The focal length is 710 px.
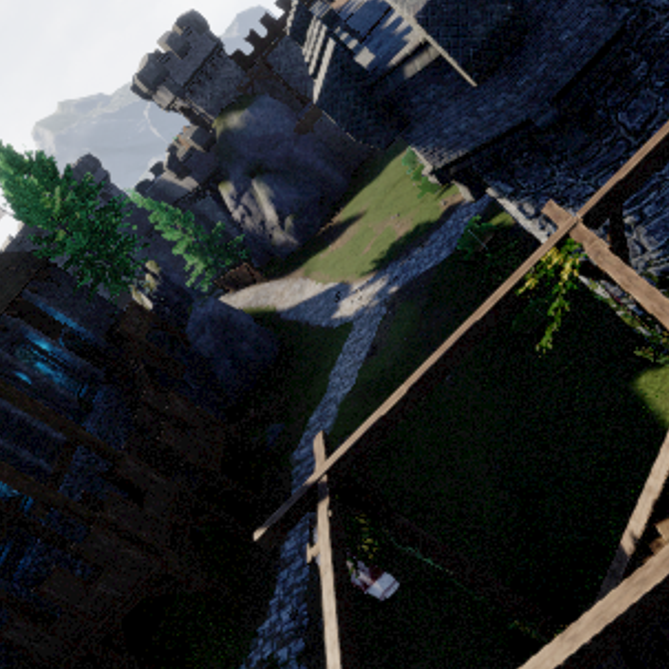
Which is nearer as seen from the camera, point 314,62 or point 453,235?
point 314,62

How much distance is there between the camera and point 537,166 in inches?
590

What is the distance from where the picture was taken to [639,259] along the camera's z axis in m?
16.1

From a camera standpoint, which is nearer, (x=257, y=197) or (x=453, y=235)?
(x=453, y=235)

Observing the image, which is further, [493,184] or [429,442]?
[429,442]

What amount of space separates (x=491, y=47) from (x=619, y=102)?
3.36 meters

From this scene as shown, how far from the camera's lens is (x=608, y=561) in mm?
16612

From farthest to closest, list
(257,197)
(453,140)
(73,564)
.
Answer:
(257,197) > (73,564) > (453,140)

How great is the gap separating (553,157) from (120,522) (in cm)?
1533

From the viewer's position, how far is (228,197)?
187ft

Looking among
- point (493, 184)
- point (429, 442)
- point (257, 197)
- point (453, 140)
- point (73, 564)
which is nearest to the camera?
point (453, 140)

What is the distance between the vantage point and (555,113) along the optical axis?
1299 centimetres

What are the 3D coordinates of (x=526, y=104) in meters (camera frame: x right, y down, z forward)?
(3.75, -4.48, 13.10)

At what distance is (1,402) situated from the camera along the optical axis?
102 ft

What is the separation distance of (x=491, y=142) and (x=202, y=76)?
47.2m

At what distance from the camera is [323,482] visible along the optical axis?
41.5 feet

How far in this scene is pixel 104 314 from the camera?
42.9 m

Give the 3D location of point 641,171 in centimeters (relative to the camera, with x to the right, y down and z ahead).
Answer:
(481, -258, 1055)

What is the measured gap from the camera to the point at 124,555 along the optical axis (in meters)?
21.0

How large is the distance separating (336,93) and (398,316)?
19017mm

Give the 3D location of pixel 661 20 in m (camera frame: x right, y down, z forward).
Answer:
(6.65, -6.38, 13.40)

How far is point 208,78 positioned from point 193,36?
3.39 meters

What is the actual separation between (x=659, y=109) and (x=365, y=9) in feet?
68.8
